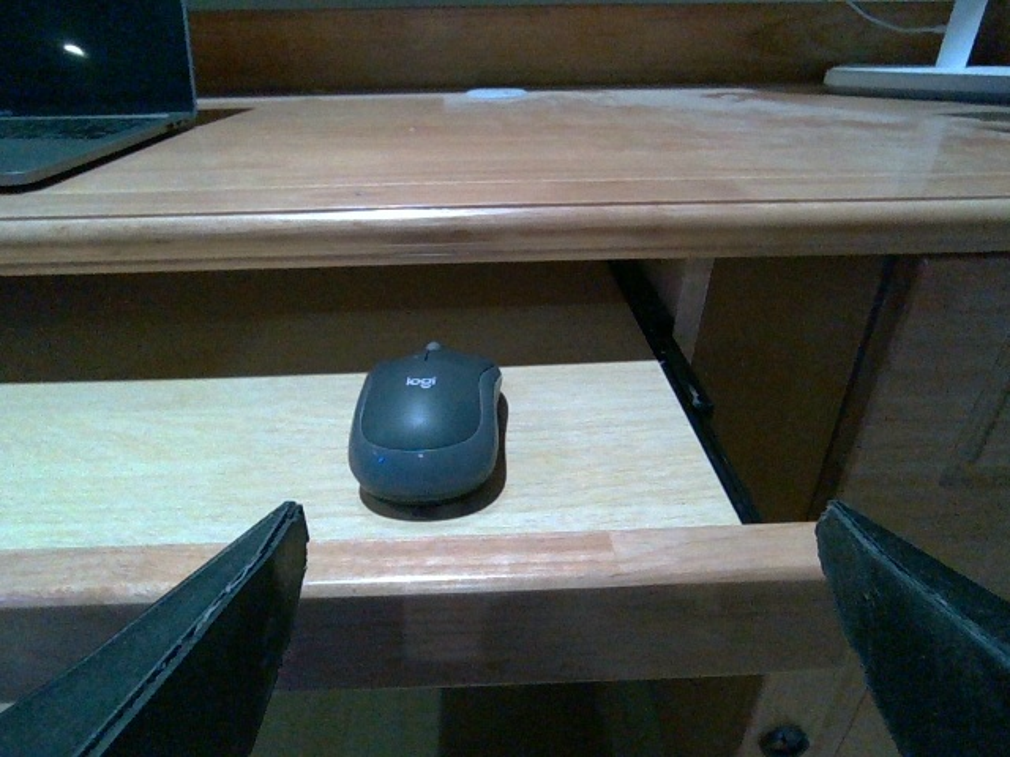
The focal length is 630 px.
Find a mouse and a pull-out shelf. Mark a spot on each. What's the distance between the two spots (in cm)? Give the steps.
Mouse: pixel (428, 428), depth ≈ 22.6 cm
Pull-out shelf: pixel (160, 458), depth ≈ 26.2 cm
Gap across the image ≈ 11.8 cm
Depth gap = 26.2 - 22.6 = 3.6 cm
Straight-line distance = √(gap across the image² + depth gap²) = √(11.8² + 3.6²) = 12.3 cm
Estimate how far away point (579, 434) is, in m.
0.272
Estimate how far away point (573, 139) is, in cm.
44.2
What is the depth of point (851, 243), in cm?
29.3
